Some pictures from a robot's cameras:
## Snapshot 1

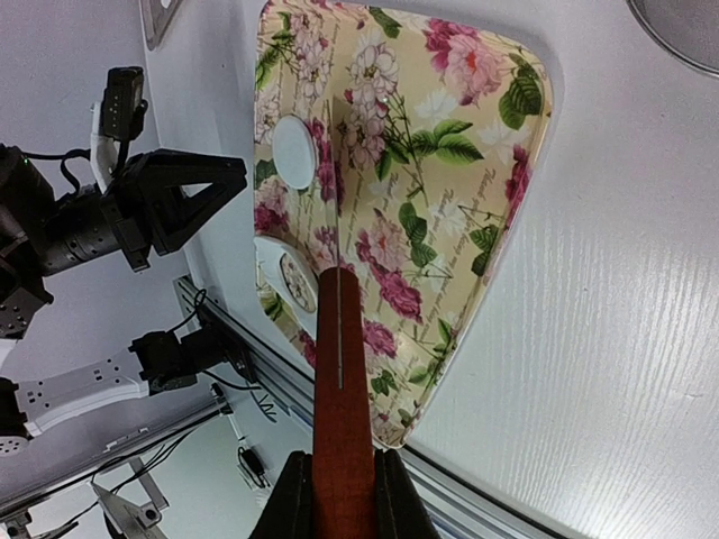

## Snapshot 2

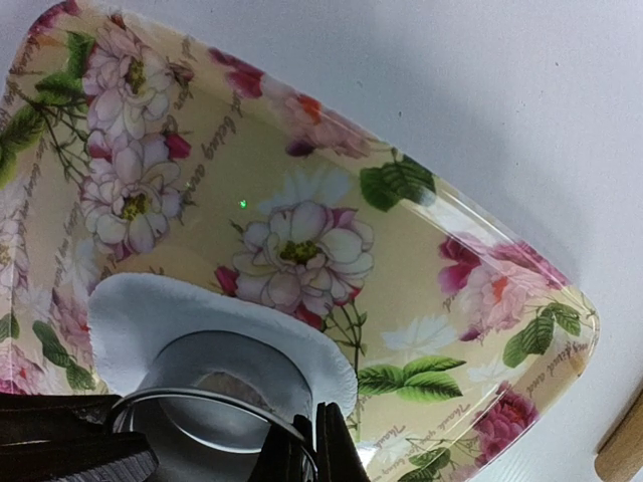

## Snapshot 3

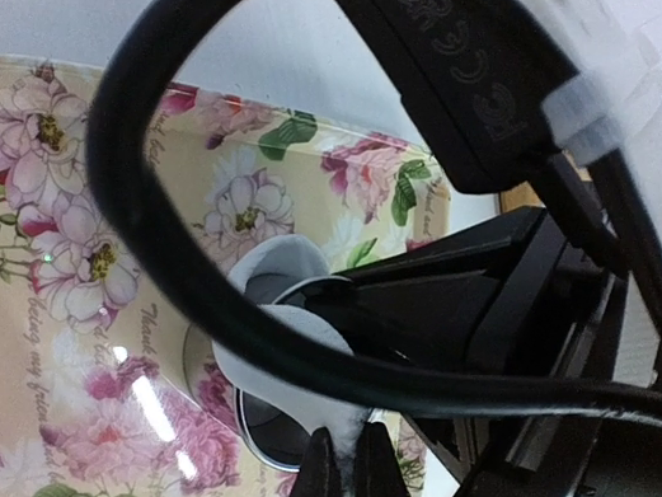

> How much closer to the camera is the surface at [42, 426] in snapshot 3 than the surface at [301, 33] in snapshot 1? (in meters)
0.124 m
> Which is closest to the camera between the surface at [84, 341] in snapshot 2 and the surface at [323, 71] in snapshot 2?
The surface at [323, 71] in snapshot 2
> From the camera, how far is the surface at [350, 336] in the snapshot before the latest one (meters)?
0.104 m
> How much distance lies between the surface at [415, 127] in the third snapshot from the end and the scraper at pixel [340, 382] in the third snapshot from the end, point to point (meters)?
0.136 m
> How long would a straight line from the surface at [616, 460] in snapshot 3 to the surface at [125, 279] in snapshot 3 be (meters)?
0.129 m
